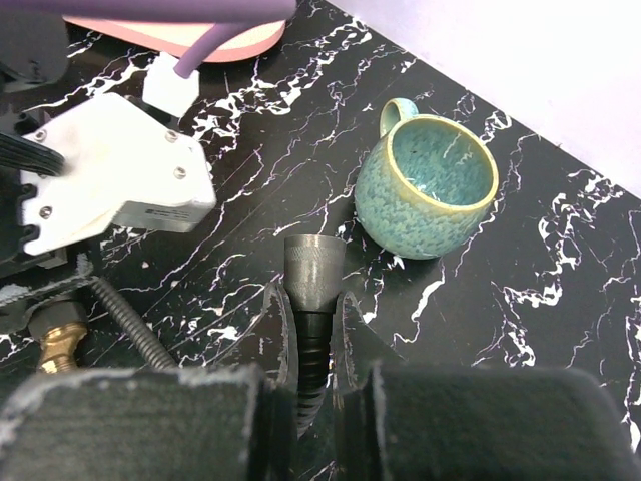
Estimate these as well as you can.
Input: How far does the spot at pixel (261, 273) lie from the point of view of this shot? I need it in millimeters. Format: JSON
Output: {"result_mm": 312}
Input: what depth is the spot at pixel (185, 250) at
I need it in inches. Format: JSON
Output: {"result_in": 12.1}
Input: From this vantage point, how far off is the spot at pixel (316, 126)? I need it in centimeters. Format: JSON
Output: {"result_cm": 40.1}
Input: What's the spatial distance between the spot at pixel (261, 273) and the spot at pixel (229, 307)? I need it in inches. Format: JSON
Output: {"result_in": 1.5}
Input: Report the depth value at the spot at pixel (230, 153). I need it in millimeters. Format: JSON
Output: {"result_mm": 362}
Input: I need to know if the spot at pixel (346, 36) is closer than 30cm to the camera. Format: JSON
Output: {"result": false}
